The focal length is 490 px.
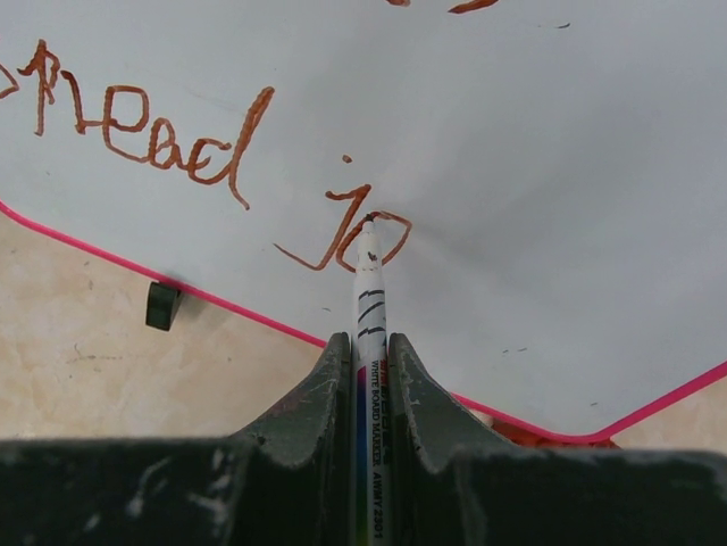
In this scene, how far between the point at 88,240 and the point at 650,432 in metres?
0.35

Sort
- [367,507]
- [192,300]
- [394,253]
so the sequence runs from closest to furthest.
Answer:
1. [367,507]
2. [394,253]
3. [192,300]

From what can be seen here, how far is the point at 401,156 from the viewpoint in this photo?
0.17 m

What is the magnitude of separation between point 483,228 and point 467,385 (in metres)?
0.11

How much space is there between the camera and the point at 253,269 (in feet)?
0.78

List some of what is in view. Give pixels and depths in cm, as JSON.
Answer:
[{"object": "slim white marker", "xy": [369, 299], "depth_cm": 14.7}]

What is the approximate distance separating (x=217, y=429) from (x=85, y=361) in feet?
0.29

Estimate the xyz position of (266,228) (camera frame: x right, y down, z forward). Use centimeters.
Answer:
(-4.2, -1.9, 21.5)

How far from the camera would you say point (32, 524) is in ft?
0.10

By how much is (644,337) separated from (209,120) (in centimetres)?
19.0

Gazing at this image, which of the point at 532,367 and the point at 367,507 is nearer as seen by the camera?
the point at 367,507

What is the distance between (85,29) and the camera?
0.17 meters

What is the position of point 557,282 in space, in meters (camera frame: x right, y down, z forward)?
(0.076, 0.004, 0.188)

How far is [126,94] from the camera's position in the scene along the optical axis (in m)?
0.18

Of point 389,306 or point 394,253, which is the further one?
point 389,306

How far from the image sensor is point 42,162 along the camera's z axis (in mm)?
225

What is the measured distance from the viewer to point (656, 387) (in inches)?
8.45

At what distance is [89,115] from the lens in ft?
0.64
